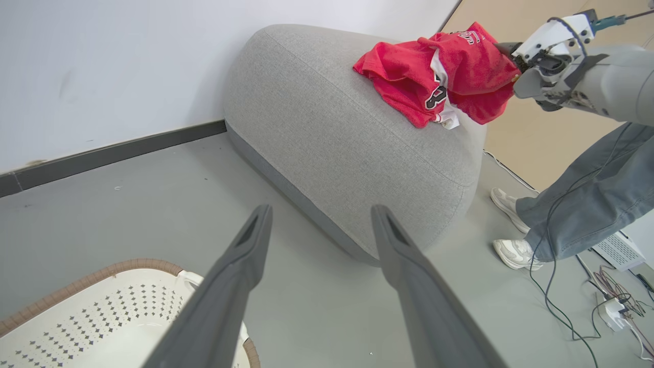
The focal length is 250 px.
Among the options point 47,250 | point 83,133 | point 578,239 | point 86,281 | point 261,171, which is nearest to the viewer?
point 86,281

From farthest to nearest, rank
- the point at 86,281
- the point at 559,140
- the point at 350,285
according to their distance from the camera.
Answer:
the point at 559,140 → the point at 350,285 → the point at 86,281

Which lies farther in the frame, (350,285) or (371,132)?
(350,285)

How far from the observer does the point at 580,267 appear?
1.164m

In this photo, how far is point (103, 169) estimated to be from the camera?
19.30 inches

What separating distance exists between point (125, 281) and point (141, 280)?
0.016m

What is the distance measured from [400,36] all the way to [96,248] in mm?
1321

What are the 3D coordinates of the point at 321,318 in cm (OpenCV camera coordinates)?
(-1.1, 27.3, 48.5)

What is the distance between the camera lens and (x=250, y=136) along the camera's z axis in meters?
0.557

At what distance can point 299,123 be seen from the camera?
47.1 centimetres

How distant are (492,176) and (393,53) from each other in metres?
1.383

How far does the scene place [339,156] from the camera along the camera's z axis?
17.73 inches

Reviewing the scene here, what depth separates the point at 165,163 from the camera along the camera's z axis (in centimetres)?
56.5

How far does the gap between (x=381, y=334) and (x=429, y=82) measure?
0.491 meters

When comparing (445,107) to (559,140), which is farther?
(559,140)

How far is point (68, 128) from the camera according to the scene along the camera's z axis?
1.306ft

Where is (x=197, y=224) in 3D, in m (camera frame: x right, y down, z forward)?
(-0.258, 0.095, 0.503)

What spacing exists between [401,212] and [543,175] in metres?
1.649

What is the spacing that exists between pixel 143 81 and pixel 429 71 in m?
0.490

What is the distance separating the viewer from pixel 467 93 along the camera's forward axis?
1.314 ft

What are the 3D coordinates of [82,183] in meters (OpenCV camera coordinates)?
(-0.456, 0.011, 0.454)

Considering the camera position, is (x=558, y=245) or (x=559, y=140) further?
(x=559, y=140)

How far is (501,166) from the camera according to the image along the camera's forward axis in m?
1.663
